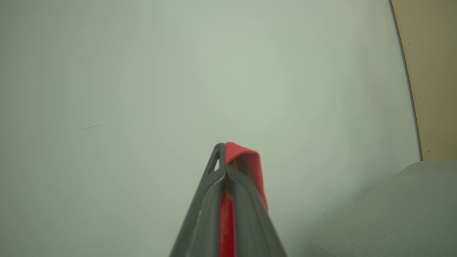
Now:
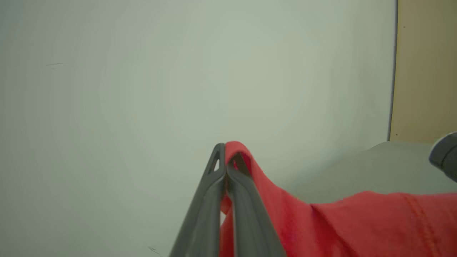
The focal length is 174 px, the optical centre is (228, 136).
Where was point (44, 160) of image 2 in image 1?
[73, 211]
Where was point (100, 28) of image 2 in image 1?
[121, 90]
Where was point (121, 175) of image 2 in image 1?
[142, 220]
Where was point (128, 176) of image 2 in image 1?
[149, 221]
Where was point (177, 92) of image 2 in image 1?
[190, 136]
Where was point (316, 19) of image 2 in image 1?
[313, 51]
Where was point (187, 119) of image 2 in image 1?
[201, 159]
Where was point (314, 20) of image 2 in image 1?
[311, 52]
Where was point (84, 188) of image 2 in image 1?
[108, 236]
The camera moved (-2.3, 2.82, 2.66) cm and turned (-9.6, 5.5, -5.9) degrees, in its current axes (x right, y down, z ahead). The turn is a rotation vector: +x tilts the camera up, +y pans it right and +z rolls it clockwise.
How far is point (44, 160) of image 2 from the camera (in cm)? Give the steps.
In image 1: (73, 211)
Lens distortion: too large to triangulate
Estimated depth ≈ 48.9 cm
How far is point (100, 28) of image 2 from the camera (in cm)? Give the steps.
In image 1: (121, 90)
Lens distortion: too large to triangulate
Estimated depth ≈ 51.2 cm
